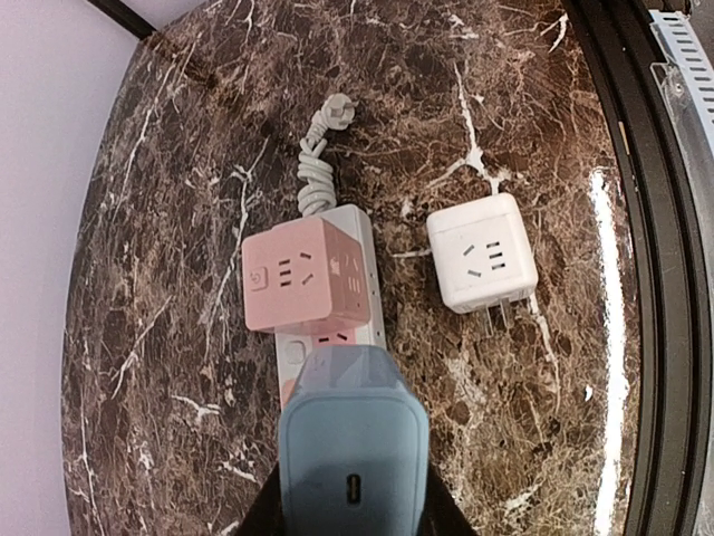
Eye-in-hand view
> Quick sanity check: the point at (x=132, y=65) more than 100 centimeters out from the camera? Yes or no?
No.
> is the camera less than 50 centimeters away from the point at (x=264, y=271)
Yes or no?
Yes.
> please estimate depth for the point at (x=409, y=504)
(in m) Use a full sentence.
Seen from the camera, the point at (x=409, y=504) lies at a depth of 0.063 meters.
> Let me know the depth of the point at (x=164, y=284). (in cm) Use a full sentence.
The camera is separated from the point at (x=164, y=284) by 38.9 centimeters.
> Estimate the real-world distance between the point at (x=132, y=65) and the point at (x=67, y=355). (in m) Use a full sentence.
A straight line from the point at (x=132, y=65) to the point at (x=67, y=355) would be 0.533 meters long.
